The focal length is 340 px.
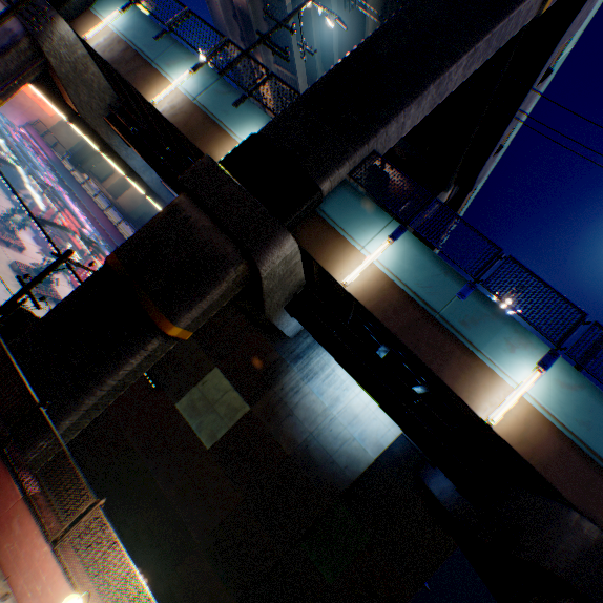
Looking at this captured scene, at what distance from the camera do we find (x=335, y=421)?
1715cm

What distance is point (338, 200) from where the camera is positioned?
10.4m

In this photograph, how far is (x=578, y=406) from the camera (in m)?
8.14

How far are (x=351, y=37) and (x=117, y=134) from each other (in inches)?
674

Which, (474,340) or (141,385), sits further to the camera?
(141,385)

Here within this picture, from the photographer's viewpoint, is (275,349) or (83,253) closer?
(275,349)

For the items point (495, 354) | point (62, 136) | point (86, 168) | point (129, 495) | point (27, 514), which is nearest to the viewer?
point (27, 514)

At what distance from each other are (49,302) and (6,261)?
470 cm

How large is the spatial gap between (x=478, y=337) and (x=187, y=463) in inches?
615

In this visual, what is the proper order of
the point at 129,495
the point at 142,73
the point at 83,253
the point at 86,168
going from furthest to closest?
1. the point at 86,168
2. the point at 83,253
3. the point at 129,495
4. the point at 142,73

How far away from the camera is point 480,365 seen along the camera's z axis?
8696 millimetres

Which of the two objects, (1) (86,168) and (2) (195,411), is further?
(1) (86,168)

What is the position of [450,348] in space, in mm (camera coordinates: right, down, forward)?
(3949, 1243, 8899)

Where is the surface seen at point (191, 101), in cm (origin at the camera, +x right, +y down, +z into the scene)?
(-401, -732, 1221)

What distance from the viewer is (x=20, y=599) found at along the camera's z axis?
661cm

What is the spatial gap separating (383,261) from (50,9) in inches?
654

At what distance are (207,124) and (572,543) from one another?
50.2 ft

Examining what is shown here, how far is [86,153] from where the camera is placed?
51.2m

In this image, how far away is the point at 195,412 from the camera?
18.2 meters

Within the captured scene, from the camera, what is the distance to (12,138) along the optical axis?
2941 cm

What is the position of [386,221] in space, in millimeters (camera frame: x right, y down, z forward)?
(2539, -2401, 9995)

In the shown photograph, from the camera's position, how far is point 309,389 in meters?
17.7

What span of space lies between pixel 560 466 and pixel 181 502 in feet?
54.2
